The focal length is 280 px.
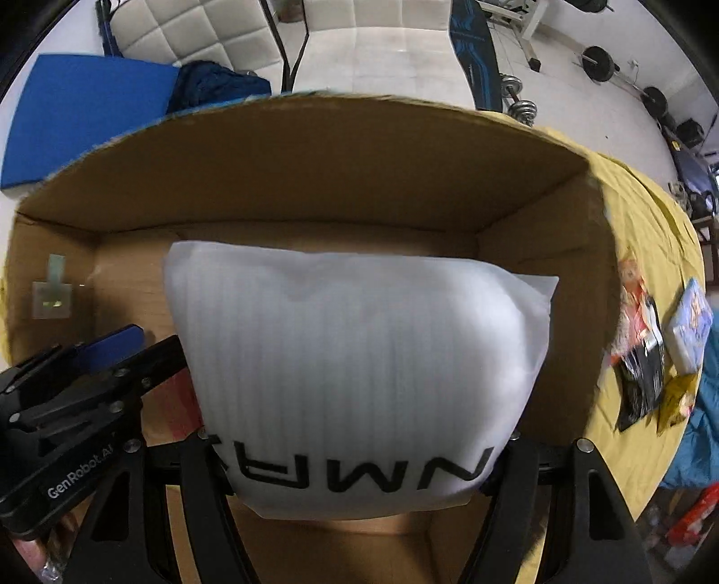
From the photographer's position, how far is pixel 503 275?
0.065m

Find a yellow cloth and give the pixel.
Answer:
[629,216]

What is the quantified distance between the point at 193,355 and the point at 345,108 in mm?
74

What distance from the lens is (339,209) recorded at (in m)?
0.138

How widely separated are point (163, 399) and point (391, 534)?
0.204m

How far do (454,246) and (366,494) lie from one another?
141 mm

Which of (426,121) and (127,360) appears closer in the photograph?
(426,121)

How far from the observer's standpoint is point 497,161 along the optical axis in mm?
74

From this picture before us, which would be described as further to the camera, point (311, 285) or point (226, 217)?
point (226, 217)

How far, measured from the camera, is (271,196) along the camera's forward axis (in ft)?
0.409

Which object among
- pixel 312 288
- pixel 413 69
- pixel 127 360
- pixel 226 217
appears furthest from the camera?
pixel 413 69

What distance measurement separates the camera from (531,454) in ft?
0.207

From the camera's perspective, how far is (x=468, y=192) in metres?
0.101

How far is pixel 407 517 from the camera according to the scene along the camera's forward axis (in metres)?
0.166

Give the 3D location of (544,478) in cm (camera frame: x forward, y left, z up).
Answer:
(6.1, -6.2, -5.9)

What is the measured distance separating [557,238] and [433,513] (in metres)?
0.207

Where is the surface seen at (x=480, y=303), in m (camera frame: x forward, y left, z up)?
(0.060, -0.029, -0.001)

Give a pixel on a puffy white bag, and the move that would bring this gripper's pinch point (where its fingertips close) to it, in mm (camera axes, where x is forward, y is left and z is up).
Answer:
(360,360), offset (-72, 0, 24)

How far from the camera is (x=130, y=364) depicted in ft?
0.302
